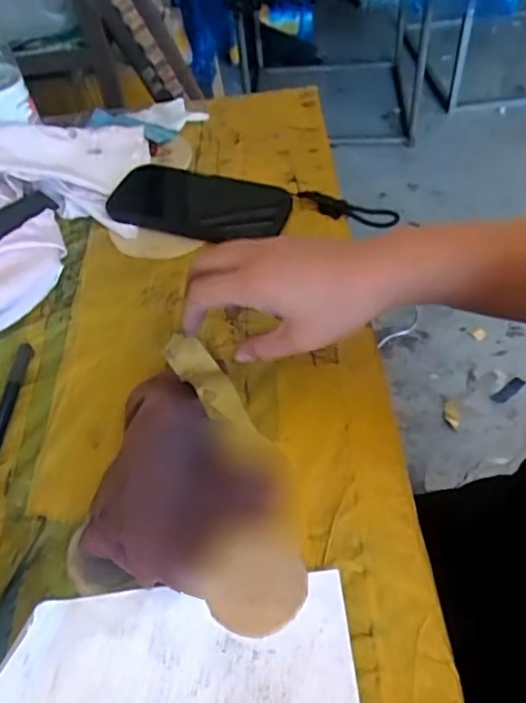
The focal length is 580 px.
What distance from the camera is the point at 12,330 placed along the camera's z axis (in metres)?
0.479

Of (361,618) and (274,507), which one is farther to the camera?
(274,507)

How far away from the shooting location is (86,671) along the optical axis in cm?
31.3

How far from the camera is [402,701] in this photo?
0.978 feet

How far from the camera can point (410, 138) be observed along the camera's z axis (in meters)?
1.729

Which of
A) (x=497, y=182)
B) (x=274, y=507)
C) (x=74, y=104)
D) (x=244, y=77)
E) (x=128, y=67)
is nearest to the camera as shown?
(x=274, y=507)

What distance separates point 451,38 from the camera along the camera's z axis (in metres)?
1.992

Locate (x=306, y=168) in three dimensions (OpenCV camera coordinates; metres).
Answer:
(0.043, -0.181, 0.584)

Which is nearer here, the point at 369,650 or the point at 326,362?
the point at 369,650

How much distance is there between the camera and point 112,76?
85.6 centimetres

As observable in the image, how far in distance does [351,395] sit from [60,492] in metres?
0.212

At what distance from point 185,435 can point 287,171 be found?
324 mm

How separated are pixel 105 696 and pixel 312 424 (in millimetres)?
204

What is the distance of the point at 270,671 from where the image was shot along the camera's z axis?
310 mm

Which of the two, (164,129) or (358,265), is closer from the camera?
(358,265)

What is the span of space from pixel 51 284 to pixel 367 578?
1.111 ft

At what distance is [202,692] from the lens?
0.306 m

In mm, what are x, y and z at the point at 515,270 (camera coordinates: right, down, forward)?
(147, -47, 340)

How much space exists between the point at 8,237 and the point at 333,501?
14.00 inches

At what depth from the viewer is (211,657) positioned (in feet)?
1.037

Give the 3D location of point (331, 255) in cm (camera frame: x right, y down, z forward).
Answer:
(4.2, -5.8, 35.6)

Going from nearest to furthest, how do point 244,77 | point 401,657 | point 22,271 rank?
point 401,657 → point 22,271 → point 244,77

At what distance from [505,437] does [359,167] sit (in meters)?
0.873
